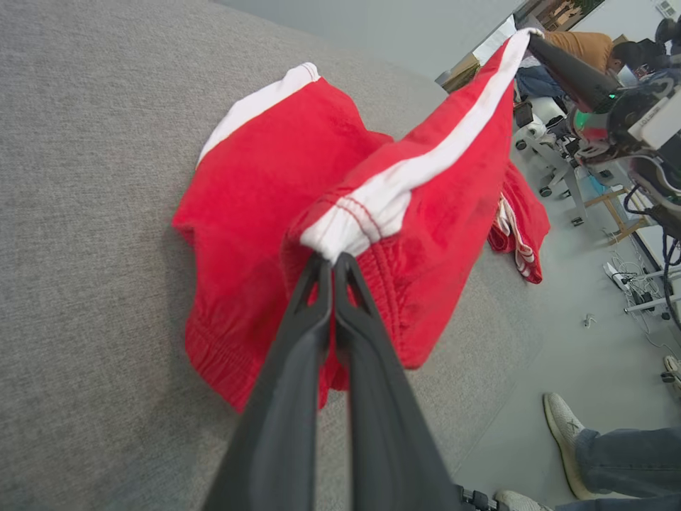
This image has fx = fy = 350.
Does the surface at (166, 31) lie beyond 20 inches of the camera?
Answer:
no
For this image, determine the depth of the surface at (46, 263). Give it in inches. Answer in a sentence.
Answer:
The camera is separated from the surface at (46, 263) by 5 inches.
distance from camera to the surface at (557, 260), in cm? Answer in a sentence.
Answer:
Seen from the camera, the surface at (557, 260) lies at a depth of 168 centimeters.
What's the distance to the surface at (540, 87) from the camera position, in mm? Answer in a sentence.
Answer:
The surface at (540, 87) has a depth from the camera of 2339 millimeters.
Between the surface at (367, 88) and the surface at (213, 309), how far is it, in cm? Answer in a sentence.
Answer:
The segment joining the surface at (213, 309) and the surface at (367, 88) has a length of 32 centimeters.
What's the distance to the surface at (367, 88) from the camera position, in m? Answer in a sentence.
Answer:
Looking through the camera, the surface at (367, 88) is about 0.39 meters away.
